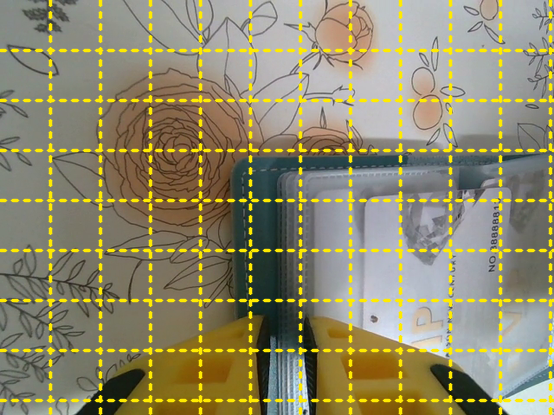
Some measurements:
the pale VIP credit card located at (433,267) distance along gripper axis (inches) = 0.6
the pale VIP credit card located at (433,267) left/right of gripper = right
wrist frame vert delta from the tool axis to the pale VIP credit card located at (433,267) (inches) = up by 0.4
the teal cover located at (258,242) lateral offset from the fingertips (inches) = left by 0.3
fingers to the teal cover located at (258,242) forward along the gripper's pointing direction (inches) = 0.3
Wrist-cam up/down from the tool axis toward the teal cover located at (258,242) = up
